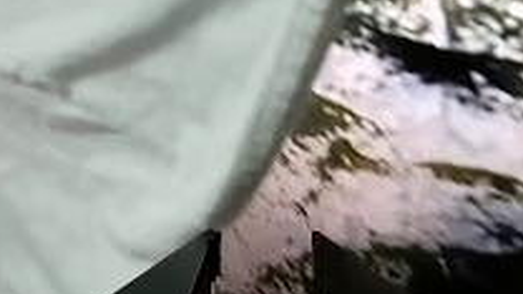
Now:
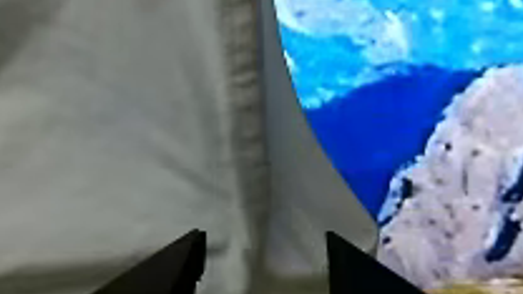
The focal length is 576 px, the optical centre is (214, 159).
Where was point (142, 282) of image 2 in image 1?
on the gripper
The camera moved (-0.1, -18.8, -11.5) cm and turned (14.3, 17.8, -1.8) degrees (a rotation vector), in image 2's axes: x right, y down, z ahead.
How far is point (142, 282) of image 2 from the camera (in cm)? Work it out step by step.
Same point in image 1: it moves with the camera, so can't triangulate
Estimated depth ≈ 12.6 cm
